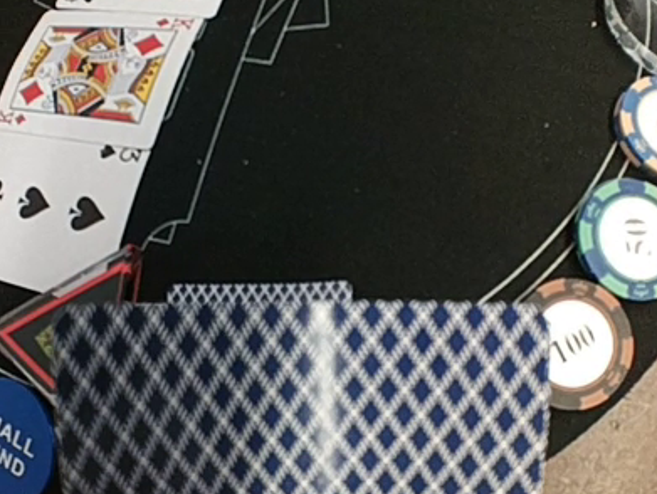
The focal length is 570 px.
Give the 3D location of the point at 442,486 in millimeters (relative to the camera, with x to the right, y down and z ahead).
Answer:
(13, 28, 61)

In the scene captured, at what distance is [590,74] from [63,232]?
0.655ft

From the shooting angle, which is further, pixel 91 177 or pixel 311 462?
pixel 91 177

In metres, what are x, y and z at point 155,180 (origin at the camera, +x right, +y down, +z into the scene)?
(-0.061, -0.024, 0.193)

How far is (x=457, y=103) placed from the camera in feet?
0.611

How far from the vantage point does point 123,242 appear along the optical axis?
0.620 feet

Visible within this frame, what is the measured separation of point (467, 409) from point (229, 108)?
16.0cm

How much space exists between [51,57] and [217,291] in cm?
13.3

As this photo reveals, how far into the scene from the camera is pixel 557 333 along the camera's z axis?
156 millimetres

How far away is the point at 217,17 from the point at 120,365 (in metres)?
0.184

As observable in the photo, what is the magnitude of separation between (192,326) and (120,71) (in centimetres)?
18.0

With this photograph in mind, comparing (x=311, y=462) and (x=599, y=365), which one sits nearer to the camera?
(x=311, y=462)

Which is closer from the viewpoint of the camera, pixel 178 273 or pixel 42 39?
pixel 178 273

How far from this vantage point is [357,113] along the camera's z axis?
0.623 ft

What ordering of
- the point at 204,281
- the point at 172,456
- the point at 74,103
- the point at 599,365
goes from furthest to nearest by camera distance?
the point at 74,103 → the point at 204,281 → the point at 599,365 → the point at 172,456

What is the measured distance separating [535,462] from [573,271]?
0.118 metres

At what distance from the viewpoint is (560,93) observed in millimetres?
183

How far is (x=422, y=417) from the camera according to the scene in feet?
0.202

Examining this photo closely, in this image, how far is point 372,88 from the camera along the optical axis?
0.192m

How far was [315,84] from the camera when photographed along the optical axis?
7.68 inches

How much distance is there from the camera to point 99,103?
20.5cm

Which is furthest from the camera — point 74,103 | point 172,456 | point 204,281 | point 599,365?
point 74,103

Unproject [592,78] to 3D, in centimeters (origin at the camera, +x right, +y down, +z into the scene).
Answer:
(9.4, -6.2, 18.3)
